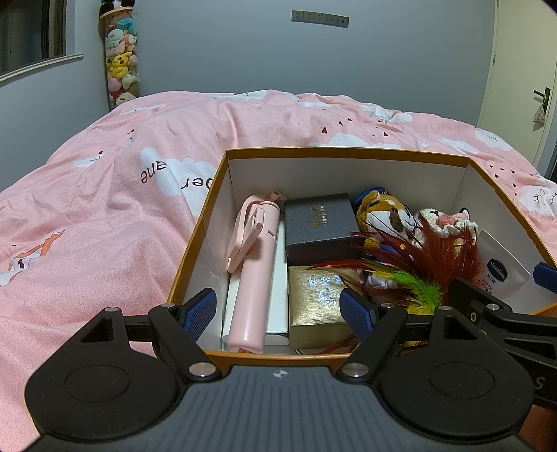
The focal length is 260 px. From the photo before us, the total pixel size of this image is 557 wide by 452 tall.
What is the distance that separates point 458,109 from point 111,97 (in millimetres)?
2989

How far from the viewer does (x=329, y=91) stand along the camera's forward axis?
1785 millimetres

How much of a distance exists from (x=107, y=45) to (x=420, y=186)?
2.173 metres

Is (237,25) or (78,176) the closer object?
(78,176)

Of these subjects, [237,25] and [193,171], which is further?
[237,25]

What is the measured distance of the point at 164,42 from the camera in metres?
1.436

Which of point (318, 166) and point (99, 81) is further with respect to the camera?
point (99, 81)

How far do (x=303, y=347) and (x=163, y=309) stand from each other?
0.528 ft

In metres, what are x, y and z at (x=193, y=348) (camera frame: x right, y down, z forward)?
(-0.026, 0.035, 0.070)

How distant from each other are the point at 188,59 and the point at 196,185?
1872 mm

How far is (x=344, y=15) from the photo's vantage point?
1.392 metres

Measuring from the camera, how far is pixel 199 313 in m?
0.113

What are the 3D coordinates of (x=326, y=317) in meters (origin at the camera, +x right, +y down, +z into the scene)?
(0.038, 0.072, 0.207)

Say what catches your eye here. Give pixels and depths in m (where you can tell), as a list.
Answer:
- dark grey gift box (319, 226): 0.262 m
- orange-rimmed cardboard box (198, 230): 0.181 m
- pink selfie stick (252, 278): 0.226 m
- crocheted toy (447, 222)
- pink duvet (122, 226): 0.256 m
- red panda plush (384, 212): 0.247 m

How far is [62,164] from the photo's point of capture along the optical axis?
0.420 metres

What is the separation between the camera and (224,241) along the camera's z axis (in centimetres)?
24.5

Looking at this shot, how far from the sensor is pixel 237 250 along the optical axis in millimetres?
239

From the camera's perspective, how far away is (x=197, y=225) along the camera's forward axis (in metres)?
0.184
